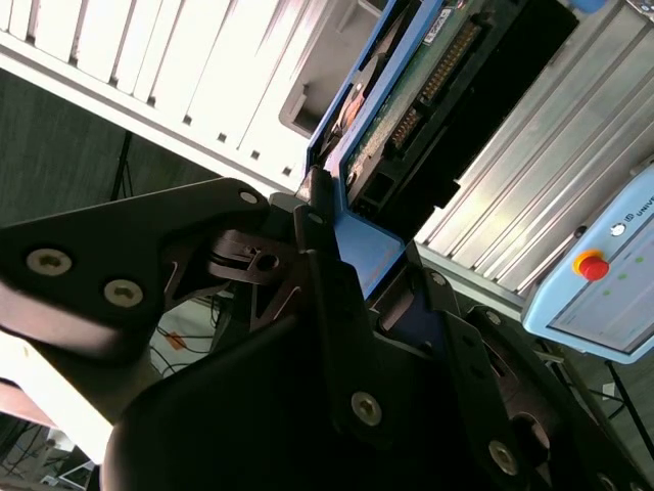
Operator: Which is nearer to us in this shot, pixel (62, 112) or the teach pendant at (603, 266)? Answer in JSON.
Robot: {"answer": "teach pendant at (603, 266)"}
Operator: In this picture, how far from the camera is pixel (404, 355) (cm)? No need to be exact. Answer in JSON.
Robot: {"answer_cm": 9}
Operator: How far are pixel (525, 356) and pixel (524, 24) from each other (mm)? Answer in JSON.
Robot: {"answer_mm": 89}
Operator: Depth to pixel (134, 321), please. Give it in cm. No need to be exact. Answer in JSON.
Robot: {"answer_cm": 7}
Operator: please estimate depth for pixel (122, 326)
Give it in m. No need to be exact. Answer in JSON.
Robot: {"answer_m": 0.06}
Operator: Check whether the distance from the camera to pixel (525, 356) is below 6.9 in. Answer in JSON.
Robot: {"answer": true}
